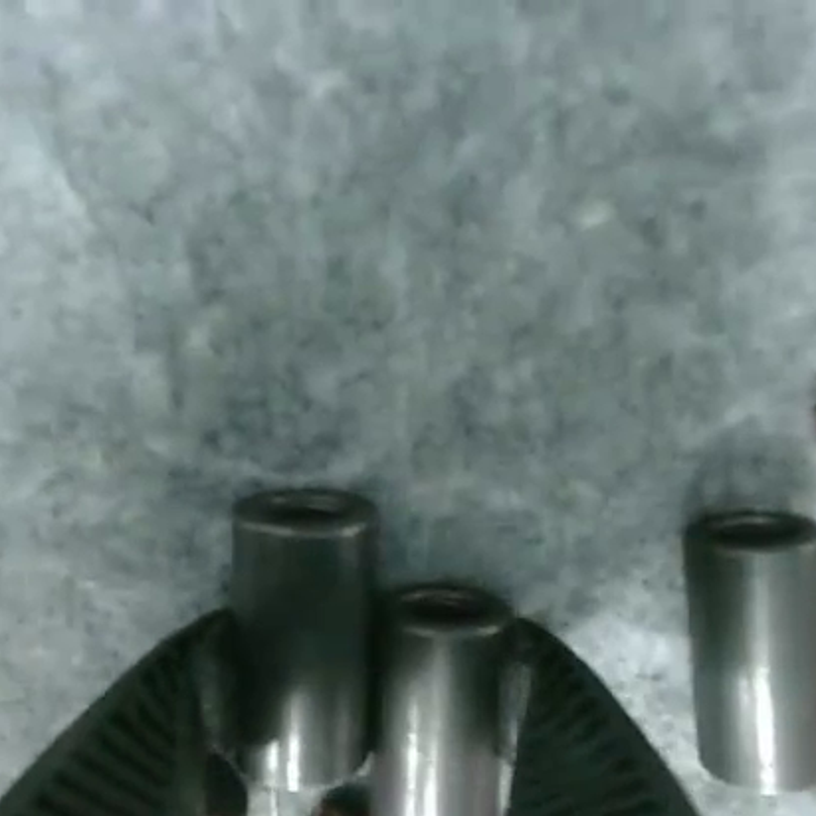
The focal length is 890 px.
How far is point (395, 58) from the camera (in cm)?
12.0
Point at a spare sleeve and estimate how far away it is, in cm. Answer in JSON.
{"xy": [755, 646], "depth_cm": 12.3}
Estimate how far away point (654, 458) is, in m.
0.136
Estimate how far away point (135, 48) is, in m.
0.119
